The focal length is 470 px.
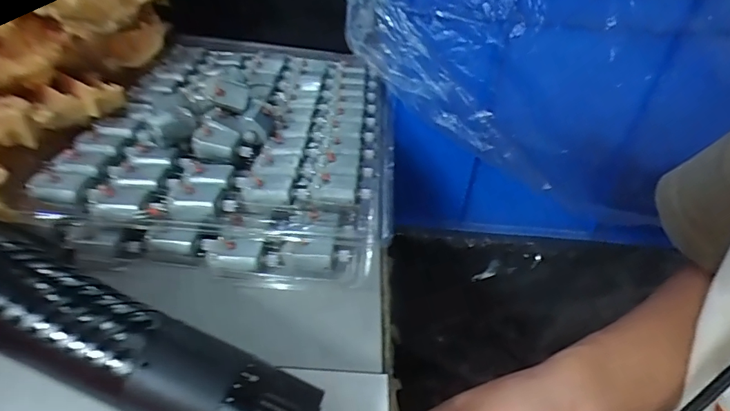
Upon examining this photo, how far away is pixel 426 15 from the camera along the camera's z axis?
30.3 centimetres

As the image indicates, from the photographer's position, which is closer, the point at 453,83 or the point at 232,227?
the point at 232,227

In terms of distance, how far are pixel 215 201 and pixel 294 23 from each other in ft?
0.980

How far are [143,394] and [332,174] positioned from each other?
15.1 cm

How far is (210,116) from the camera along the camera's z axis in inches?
11.49

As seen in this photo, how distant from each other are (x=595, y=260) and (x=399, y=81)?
10.00 inches

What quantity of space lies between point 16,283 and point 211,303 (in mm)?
86

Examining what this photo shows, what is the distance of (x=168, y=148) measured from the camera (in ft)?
0.900

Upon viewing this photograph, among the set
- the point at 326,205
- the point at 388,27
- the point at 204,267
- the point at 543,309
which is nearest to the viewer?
the point at 204,267

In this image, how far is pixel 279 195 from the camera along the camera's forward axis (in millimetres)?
254

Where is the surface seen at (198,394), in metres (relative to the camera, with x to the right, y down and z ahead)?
(-0.055, 0.063, 0.155)

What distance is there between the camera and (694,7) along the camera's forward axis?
30.3 cm

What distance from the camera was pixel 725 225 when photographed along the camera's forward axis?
0.282 m

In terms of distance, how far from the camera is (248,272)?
0.232m

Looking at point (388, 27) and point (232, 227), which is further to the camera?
point (388, 27)

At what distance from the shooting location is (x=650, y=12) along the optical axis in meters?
0.303

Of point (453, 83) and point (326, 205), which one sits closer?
point (326, 205)

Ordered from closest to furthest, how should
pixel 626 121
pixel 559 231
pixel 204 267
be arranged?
pixel 204 267
pixel 626 121
pixel 559 231

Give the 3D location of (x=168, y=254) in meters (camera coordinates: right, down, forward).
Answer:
(-0.100, 0.025, 0.236)

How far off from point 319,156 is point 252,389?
0.535 ft

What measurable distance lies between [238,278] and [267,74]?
0.671ft

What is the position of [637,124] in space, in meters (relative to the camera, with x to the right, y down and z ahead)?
(0.214, -0.064, 0.367)

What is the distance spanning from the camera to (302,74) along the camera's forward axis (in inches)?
15.12
